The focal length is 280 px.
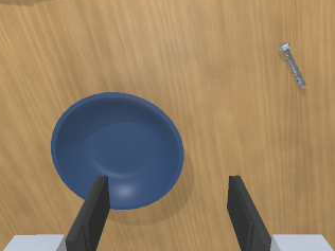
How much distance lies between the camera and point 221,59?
175 mm

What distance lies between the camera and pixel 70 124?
0.585 feet

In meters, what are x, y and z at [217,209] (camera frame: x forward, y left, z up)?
(0.219, -0.040, -0.067)

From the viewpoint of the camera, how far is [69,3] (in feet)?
0.537

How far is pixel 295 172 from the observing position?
206mm

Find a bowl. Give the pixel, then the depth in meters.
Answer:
(118,148), 0.195 meters

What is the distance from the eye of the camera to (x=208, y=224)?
0.740ft

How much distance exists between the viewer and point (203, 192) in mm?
213

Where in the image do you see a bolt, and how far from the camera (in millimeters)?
(292,62), 171 millimeters

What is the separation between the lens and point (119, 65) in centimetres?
17.7

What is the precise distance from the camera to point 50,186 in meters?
0.213
